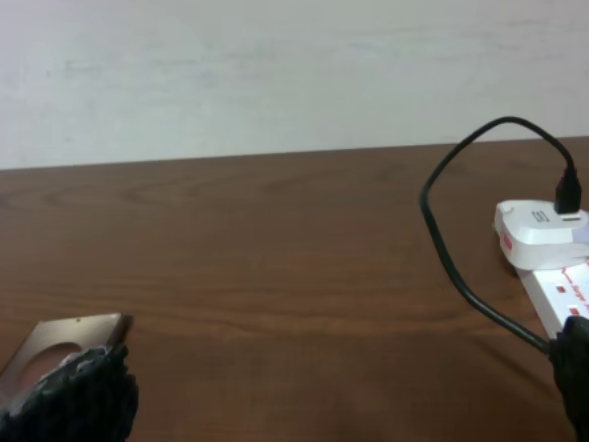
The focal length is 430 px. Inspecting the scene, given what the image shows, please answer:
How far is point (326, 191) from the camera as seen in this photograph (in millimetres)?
507

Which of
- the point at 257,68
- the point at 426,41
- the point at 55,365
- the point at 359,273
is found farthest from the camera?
the point at 257,68

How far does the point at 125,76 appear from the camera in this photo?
0.600 meters

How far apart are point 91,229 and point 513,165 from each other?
1.638 ft

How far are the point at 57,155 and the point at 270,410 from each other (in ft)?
1.899

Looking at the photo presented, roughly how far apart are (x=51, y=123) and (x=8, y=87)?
7.0cm

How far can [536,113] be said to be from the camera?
1.800 feet

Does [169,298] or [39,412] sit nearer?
[39,412]

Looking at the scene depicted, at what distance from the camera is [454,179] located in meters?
0.493

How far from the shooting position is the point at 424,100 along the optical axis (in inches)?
22.05

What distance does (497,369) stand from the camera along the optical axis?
27.4 centimetres

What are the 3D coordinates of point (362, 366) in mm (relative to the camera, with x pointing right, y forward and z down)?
(47, 292, 99)

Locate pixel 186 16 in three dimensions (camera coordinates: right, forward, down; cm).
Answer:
(-13.5, 54.7, -25.8)

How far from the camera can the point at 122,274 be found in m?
0.419

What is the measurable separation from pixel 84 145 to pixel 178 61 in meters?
0.208

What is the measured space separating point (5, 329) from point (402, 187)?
1.326 ft

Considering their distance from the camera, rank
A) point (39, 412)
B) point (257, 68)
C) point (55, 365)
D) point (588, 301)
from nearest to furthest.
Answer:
point (39, 412), point (588, 301), point (55, 365), point (257, 68)

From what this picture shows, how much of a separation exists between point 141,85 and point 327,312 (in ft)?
1.437

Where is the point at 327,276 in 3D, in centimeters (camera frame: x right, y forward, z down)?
(3.0, 37.6, 4.8)

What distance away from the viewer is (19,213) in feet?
1.836

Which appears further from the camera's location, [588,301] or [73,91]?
[73,91]

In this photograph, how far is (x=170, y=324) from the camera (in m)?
0.353

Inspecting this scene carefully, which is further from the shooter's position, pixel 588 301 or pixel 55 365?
pixel 55 365
